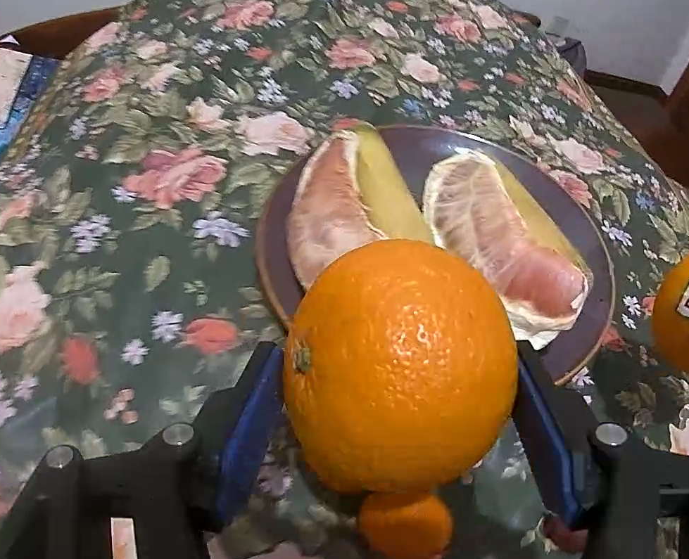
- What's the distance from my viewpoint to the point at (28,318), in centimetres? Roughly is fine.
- 16 centimetres.
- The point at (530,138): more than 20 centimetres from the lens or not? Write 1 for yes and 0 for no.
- 1
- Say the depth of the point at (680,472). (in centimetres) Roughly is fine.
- 6 centimetres.
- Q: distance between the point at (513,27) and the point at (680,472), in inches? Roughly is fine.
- 23 inches.
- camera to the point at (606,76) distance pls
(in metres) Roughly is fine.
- 1.65 metres.
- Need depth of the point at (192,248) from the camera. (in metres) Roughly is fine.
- 0.21 metres.
